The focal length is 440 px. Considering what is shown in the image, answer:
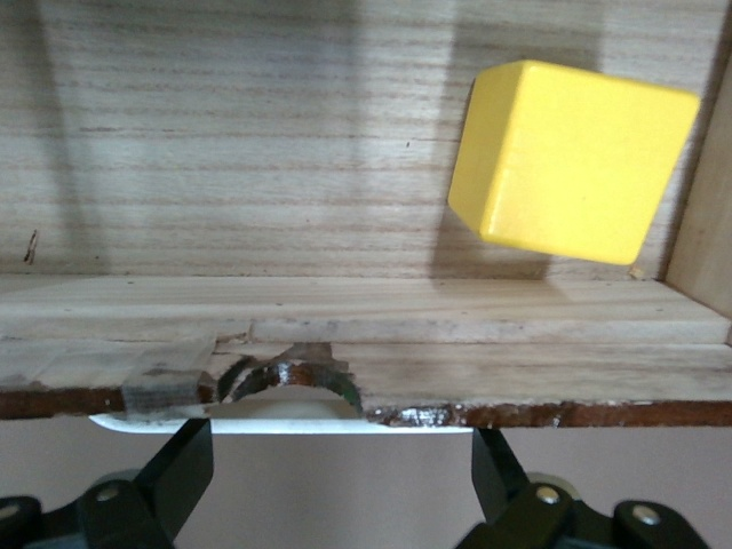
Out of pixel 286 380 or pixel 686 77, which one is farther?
pixel 686 77

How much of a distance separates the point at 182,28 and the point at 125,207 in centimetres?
6.9

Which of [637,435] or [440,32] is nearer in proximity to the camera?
[440,32]

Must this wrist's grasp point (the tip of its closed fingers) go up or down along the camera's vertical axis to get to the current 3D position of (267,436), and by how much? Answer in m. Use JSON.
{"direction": "down", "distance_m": 0.058}

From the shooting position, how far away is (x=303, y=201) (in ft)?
0.570

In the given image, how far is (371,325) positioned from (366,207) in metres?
0.050

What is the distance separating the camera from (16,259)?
177 mm

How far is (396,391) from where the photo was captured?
0.417 ft

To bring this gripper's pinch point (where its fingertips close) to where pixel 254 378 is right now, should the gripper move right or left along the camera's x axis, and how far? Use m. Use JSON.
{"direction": "left", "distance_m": 0.025}

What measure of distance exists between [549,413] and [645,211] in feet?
0.210

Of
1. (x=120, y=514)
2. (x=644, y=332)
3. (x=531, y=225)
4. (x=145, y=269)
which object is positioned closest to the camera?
(x=120, y=514)

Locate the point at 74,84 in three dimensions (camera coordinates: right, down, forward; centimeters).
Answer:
(-10.5, -7.0, 15.6)

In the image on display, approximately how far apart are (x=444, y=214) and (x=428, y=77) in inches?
2.01

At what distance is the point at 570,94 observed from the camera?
115 millimetres

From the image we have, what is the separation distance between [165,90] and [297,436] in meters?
0.263

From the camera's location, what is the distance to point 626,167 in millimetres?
122

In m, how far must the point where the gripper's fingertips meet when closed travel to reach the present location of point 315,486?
0.220

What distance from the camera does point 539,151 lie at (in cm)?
12.0

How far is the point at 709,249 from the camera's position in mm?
163

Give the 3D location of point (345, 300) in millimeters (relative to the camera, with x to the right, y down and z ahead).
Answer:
(-9, 8, 165)

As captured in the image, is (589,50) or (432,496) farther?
(432,496)

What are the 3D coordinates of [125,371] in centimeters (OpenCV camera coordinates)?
(-7.0, 2.6, 12.6)

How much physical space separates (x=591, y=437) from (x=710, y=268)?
23.7cm

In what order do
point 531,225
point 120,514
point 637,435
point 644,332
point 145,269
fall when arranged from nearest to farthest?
point 120,514 → point 531,225 → point 644,332 → point 145,269 → point 637,435

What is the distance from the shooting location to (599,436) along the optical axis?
0.353 m

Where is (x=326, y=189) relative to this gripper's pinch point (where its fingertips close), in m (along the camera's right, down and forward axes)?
(-0.006, -0.097, 0.008)

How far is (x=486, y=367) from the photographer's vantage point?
0.137 metres
